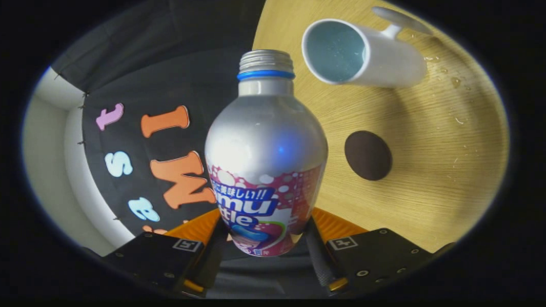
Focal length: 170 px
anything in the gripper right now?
Yes, it looks to be holding a silver bottle with a purple-pink label.
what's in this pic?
A gripper's fingers at a silver bottle with a purple-pink label, with a tipped-over white mug on a wood-grain surface and colorful letters on black material.
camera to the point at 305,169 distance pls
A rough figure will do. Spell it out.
three inches
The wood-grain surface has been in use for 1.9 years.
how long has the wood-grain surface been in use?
It has been in use for 1.9 years.
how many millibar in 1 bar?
There are 1000 millibar in 1 bar.
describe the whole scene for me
A wide fisheye view shows a silver, uncapped bottle with a purple-pink label between two gripper fingers. To the right, a white mug lies on its side on a wood-grain surface, with a dark round spot and what look like some droplets nearby. To the left, orange, pink and light blue letters sit on black material.
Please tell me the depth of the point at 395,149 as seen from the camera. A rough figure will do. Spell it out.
six inches
